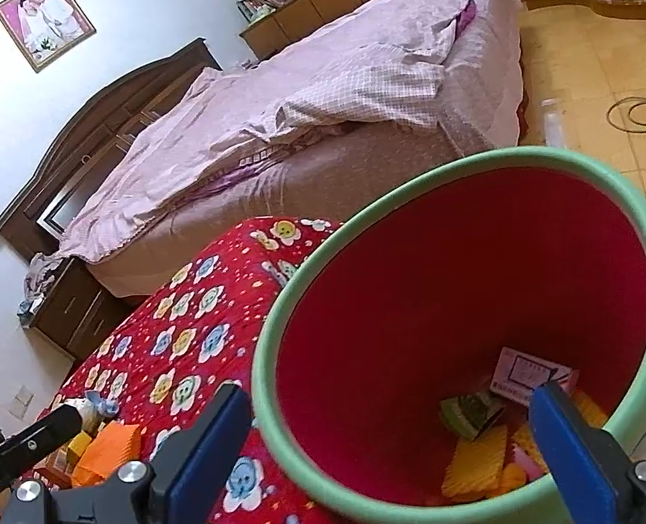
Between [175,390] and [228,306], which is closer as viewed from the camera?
[175,390]

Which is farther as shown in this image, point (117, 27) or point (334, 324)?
point (117, 27)

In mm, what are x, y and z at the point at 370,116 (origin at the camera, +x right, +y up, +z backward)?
(81, 268, -722)

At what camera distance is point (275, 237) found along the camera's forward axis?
50.3 centimetres

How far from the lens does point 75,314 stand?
5.826ft

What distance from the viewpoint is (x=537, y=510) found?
0.391ft

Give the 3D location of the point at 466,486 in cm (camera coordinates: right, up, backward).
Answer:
(12.5, -20.5, -31.7)

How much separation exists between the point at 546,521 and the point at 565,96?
63.34 inches

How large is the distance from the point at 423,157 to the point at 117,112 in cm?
240.2

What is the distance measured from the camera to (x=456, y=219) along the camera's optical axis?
0.298 metres

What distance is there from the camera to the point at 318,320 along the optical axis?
0.969 ft

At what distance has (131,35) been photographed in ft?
8.094

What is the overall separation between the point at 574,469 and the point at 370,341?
25.9 cm

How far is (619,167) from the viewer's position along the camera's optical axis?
90.5 cm

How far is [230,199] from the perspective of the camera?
104.3 cm

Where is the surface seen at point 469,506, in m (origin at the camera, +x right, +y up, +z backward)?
(0.054, -0.095, -0.132)

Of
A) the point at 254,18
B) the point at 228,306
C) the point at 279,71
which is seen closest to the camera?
the point at 228,306

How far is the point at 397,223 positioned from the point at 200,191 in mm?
955

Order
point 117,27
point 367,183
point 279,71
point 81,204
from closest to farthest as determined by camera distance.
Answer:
point 367,183
point 279,71
point 81,204
point 117,27

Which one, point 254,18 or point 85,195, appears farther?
point 254,18

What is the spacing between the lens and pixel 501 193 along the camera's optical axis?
0.268 metres

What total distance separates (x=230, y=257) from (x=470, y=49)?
2.674ft

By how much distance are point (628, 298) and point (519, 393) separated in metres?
0.186
